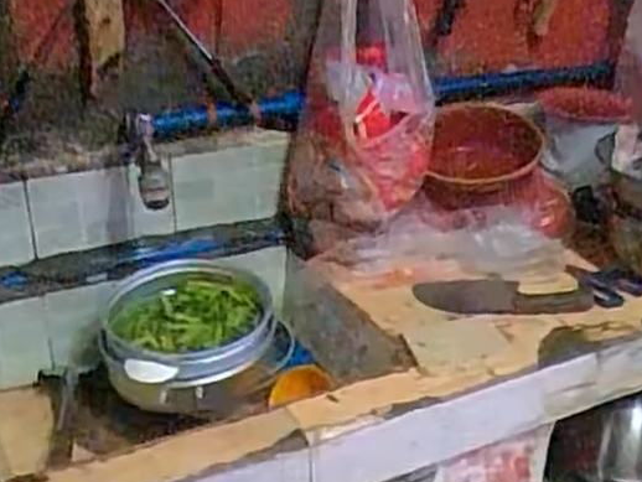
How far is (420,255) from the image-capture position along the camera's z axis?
1.36 metres

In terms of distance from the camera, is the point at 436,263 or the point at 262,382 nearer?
the point at 262,382

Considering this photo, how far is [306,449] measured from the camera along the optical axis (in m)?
0.97

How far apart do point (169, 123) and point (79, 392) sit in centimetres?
38.9

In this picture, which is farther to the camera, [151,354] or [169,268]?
[169,268]

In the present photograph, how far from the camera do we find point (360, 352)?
1191 mm

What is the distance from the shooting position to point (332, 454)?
3.248ft

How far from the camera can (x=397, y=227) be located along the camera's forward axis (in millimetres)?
1307

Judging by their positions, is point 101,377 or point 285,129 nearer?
point 101,377

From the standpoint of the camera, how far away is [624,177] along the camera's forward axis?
4.135 ft

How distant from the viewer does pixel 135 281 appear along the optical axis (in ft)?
4.20

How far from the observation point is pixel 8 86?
1.21 meters

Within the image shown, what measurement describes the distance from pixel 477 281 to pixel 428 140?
0.719 ft

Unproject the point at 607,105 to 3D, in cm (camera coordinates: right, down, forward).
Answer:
(53.0, -24.9, 158.4)

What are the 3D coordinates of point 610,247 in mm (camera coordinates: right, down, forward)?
(422, 9, 1261)

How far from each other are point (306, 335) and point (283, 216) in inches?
7.55

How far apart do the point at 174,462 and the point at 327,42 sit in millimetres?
683

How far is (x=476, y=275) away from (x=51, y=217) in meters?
0.61

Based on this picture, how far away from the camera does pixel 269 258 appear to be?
1.33 meters

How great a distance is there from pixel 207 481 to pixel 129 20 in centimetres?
62.1

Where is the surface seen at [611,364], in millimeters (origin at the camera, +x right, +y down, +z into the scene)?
(384, 164, 1148)
